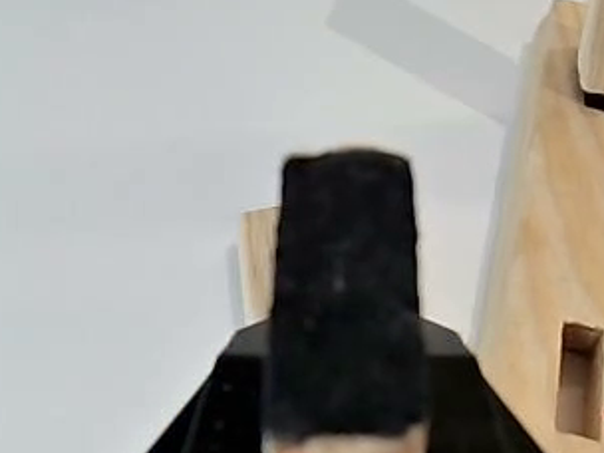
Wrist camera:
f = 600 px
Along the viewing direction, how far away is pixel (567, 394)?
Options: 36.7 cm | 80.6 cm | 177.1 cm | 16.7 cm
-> 16.7 cm
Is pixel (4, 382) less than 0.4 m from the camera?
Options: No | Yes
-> Yes
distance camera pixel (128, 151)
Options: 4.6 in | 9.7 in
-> 9.7 in
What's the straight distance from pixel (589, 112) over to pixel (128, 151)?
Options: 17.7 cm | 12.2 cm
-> 17.7 cm
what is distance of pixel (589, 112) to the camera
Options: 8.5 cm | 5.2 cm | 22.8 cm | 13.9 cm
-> 22.8 cm
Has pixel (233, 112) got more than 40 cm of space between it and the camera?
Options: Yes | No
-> No
